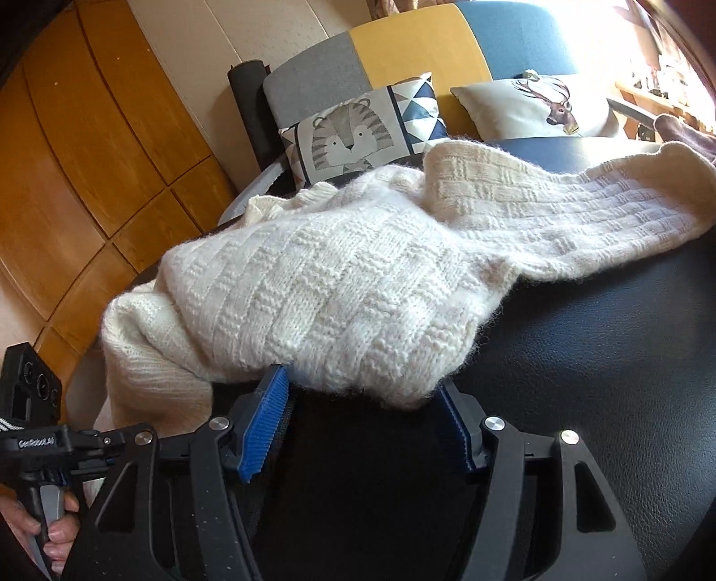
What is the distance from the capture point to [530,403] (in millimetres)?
106

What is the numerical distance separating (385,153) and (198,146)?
1.100 m

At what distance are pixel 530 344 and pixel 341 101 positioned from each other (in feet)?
2.989

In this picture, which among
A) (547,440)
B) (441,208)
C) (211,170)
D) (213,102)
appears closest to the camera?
(547,440)

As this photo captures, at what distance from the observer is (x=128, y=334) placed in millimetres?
133

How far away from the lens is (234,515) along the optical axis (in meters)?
0.044

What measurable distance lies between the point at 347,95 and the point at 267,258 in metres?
0.854

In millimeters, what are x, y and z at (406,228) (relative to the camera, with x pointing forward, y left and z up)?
(146, -29, 38)

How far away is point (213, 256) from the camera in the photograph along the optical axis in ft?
0.492

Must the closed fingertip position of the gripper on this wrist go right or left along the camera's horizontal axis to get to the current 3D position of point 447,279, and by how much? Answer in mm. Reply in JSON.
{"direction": "right", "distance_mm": 45}

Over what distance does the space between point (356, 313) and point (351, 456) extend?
7.6 cm

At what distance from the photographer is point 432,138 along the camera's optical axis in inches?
25.22

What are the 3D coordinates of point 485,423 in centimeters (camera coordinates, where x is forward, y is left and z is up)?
(7.2, -4.2, -4.0)

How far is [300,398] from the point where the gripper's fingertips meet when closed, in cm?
5.5

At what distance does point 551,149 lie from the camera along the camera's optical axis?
24.2 centimetres

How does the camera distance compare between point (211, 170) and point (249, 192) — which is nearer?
point (249, 192)

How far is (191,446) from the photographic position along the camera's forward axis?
61mm

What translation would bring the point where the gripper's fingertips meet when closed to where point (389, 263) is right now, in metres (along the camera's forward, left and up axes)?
(0.003, -0.017, 0.053)

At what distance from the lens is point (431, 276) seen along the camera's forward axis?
0.420ft

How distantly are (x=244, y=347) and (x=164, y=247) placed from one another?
45.25 inches

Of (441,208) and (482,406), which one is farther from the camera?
(441,208)

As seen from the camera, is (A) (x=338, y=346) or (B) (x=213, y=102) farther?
(B) (x=213, y=102)

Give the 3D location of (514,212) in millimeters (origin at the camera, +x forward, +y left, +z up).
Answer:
(159, -111, 58)

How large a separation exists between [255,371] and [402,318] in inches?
2.99

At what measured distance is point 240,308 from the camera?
0.430 feet

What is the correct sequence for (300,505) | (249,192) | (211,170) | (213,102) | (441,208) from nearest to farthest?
(300,505) → (441,208) → (249,192) → (213,102) → (211,170)

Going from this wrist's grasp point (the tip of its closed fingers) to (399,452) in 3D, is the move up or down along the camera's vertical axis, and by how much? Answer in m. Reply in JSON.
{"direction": "down", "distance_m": 0.040}
